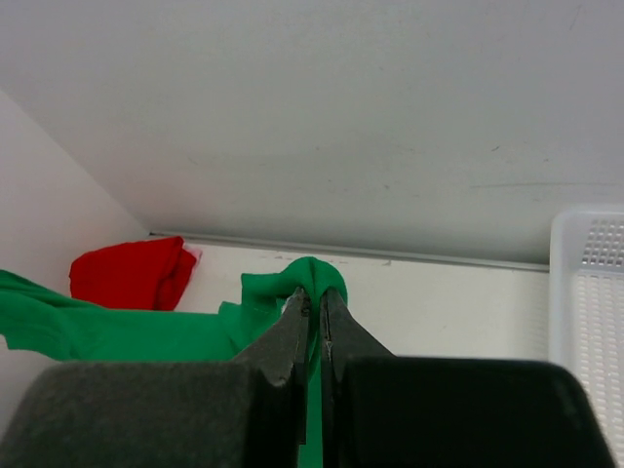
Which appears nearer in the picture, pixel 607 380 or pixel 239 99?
pixel 607 380

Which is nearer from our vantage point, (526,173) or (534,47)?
(534,47)

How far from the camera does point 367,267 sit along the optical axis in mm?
715

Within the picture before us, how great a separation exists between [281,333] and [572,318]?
588mm

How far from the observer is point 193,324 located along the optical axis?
1.139 ft

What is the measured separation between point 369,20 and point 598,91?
0.26m

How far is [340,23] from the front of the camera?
44.6 cm

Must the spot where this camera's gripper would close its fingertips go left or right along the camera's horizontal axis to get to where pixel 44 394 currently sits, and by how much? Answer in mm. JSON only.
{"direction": "left", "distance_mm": 22}

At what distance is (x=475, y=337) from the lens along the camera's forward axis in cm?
56.9

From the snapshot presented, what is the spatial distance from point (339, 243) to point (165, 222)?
0.50 m

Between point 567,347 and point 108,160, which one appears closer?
point 567,347

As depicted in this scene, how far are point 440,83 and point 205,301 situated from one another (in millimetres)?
595

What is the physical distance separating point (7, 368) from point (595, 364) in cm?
108.3

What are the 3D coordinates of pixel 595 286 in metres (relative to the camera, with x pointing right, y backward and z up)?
(0.412, -0.560, -0.073)

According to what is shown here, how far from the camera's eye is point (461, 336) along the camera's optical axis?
577mm

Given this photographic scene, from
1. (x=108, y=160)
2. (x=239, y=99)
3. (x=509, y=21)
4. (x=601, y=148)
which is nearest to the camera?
(x=509, y=21)

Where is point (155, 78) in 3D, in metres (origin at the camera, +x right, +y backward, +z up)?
(-0.262, -0.618, 0.257)

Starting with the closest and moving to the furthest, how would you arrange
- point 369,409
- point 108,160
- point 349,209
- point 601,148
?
point 369,409
point 601,148
point 349,209
point 108,160

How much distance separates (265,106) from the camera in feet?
1.93

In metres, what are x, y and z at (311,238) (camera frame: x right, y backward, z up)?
(-0.011, -0.830, -0.004)

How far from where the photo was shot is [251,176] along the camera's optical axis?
73.5 centimetres

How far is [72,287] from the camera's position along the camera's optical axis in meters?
0.84

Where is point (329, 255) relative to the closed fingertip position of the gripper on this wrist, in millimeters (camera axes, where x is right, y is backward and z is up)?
(27, -623, -16)

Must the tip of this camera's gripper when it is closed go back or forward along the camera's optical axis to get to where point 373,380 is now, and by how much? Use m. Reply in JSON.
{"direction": "back", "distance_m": 0.115}

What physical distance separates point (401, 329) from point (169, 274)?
0.49m

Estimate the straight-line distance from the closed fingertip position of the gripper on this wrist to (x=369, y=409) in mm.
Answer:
116

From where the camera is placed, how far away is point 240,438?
1.27 inches
